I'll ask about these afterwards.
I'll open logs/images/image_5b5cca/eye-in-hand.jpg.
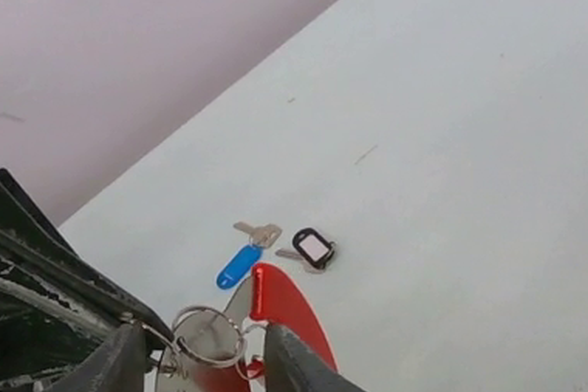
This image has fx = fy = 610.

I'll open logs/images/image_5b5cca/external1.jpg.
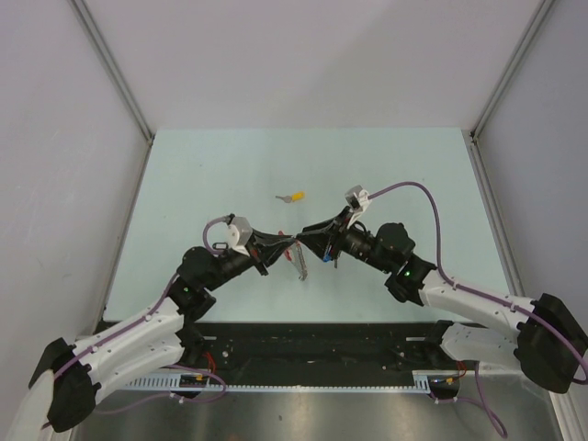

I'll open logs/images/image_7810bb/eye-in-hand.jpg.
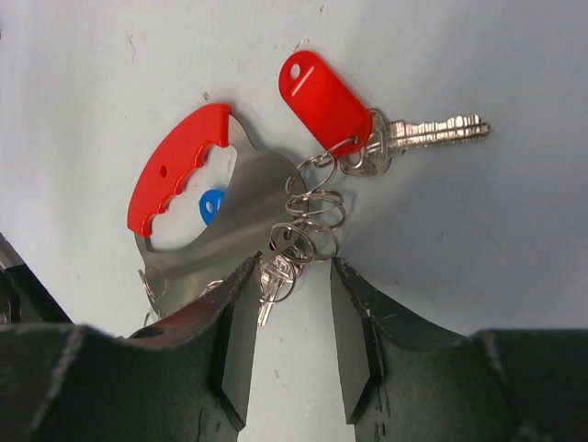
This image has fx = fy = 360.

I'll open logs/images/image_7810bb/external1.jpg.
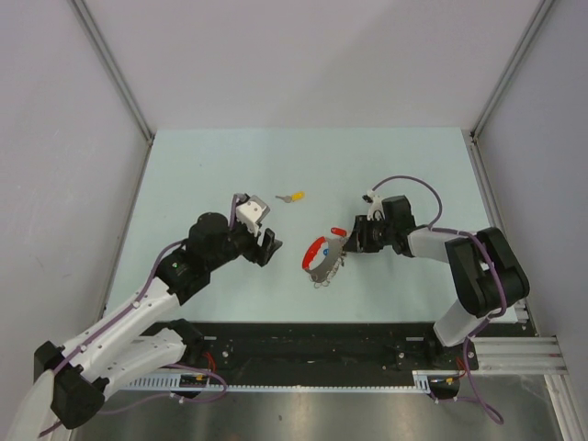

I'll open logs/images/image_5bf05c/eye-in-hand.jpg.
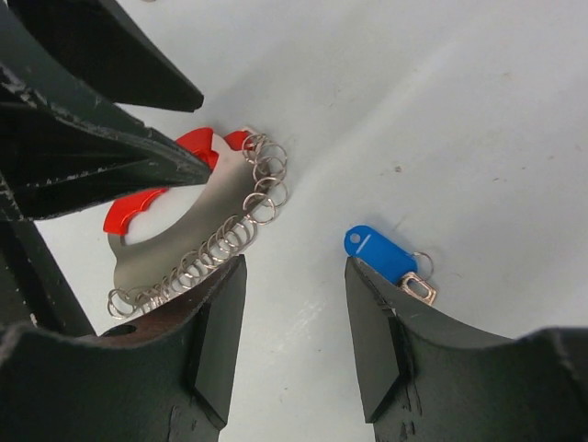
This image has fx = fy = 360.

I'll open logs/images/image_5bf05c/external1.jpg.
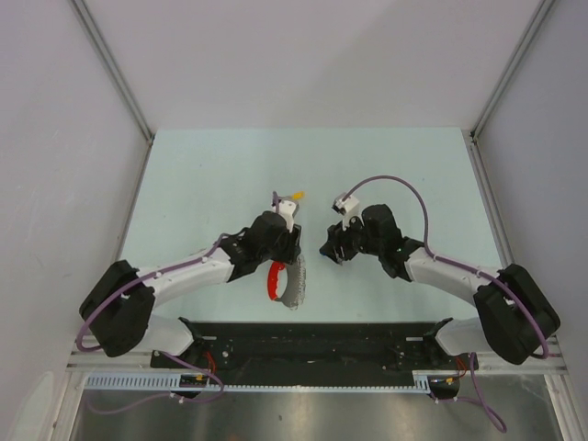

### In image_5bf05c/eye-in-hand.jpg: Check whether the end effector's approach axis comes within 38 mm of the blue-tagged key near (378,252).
No.

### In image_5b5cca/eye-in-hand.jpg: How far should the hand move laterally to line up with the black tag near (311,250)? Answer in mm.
84 mm to the right.

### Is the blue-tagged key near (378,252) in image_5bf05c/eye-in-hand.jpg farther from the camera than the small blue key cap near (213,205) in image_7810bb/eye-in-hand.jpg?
Yes.

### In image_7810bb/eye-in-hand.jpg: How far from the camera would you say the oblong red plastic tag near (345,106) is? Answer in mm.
Around 134 mm.

